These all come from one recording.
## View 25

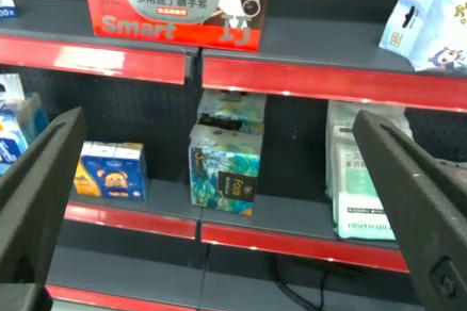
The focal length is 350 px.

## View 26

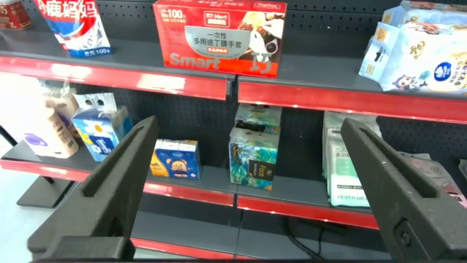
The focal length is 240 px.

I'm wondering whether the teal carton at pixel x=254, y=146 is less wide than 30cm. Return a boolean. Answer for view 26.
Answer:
True
